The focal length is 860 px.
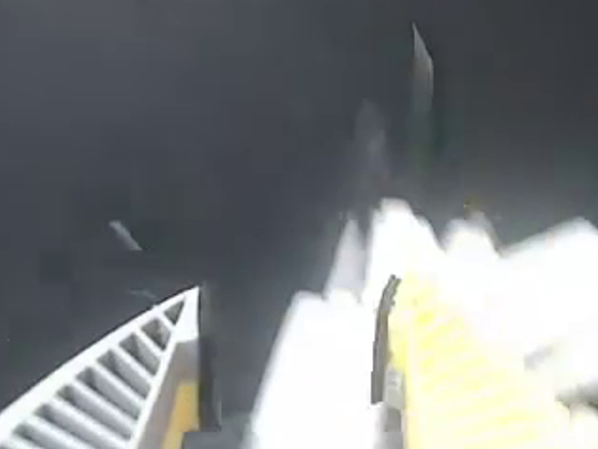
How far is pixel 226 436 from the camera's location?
27.0 centimetres

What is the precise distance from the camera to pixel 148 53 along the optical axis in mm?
385

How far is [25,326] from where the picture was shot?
296 millimetres

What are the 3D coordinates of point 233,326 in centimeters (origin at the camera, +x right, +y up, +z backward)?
(-2.2, -3.4, -29.4)

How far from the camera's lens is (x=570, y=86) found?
36.5cm

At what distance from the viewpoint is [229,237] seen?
1.043ft

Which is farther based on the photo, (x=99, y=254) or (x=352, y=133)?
(x=352, y=133)

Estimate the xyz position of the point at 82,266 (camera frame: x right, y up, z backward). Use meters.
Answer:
(-0.078, -0.015, -0.312)

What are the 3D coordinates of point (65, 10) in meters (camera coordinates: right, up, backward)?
(-0.113, 0.103, -0.408)

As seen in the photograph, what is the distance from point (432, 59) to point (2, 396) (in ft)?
0.728

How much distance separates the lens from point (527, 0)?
0.402 metres

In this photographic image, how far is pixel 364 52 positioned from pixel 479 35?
0.177 ft

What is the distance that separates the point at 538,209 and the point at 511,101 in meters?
0.059

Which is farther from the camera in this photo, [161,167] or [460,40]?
[460,40]

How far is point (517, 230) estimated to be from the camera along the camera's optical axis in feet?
1.038

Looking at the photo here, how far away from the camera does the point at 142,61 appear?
38.3 centimetres

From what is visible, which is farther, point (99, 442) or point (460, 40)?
point (460, 40)

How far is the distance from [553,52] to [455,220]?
0.364 feet

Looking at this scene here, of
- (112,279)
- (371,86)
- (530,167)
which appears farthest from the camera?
(371,86)

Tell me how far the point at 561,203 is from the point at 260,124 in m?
0.123

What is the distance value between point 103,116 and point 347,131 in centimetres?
10.3

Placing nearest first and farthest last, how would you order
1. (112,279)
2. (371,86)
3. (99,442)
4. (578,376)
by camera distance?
(99,442) → (578,376) → (112,279) → (371,86)

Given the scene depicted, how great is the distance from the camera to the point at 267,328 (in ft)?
0.964
